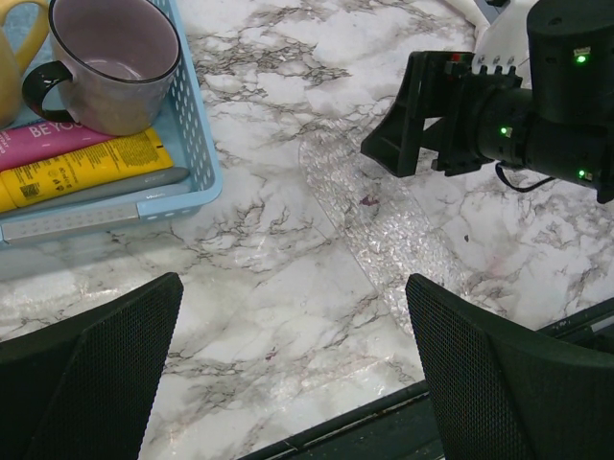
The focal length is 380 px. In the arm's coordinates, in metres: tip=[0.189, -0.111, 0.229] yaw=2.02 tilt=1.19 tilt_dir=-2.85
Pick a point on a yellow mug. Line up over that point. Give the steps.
Yellow mug: at (10, 109)
Where the gripper would land: (216, 319)
Error right in the image: about -0.180 m
Error up in the image: about 0.159 m
Image right, in the arm's axes = (cos(yaw), sin(yaw)) = (cos(2.02), sin(2.02)) = (-0.434, 0.901)
Image up, in the arm's axes = (-sin(yaw), cos(yaw)) = (-0.901, -0.434)
Move = error right * image right + error up * image up = -0.180 * (-0.434, 0.901) + 0.159 * (-0.901, -0.434) = (-0.065, -0.231) m
Goal = tip + move = (0.189, -0.111) + (-0.065, -0.231) = (0.124, -0.342) m
Length of the move = sqrt((-0.065)^2 + (-0.231)^2) = 0.240 m
Lined up before the move (within 0.02 m)? 0.240 >= 0.02, so no
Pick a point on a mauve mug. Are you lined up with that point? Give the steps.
Mauve mug: at (116, 48)
Where the gripper would land: (216, 319)
Error right in the image: about -0.111 m
Error up in the image: about 0.232 m
Image right, in the arm's axes = (cos(yaw), sin(yaw)) = (cos(2.02), sin(2.02)) = (-0.434, 0.901)
Image up, in the arm's axes = (-sin(yaw), cos(yaw)) = (-0.901, -0.434)
Move = error right * image right + error up * image up = -0.111 * (-0.434, 0.901) + 0.232 * (-0.901, -0.434) = (-0.161, -0.201) m
Goal = tip + move = (0.189, -0.111) + (-0.161, -0.201) = (0.028, -0.312) m
Length of the move = sqrt((-0.161)^2 + (-0.201)^2) = 0.258 m
Lined up (within 0.02 m)? 0.258 >= 0.02, so no
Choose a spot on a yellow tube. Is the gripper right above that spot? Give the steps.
Yellow tube: at (118, 158)
Where the gripper would land: (216, 319)
Error right in the image: about -0.097 m
Error up in the image: about 0.135 m
Image right, in the arm's axes = (cos(yaw), sin(yaw)) = (cos(2.02), sin(2.02)) = (-0.434, 0.901)
Image up, in the arm's axes = (-sin(yaw), cos(yaw)) = (-0.901, -0.434)
Move = error right * image right + error up * image up = -0.097 * (-0.434, 0.901) + 0.135 * (-0.901, -0.434) = (-0.080, -0.146) m
Goal = tip + move = (0.189, -0.111) + (-0.080, -0.146) = (0.109, -0.257) m
Length of the move = sqrt((-0.080)^2 + (-0.146)^2) = 0.166 m
Lined up (within 0.02 m)? 0.166 >= 0.02, so no
